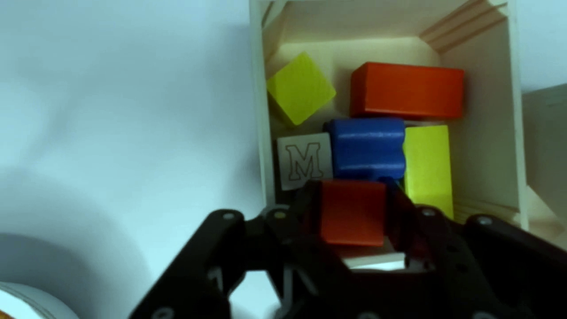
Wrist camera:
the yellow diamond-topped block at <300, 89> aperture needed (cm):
3.6
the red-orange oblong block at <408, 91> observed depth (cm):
19.0
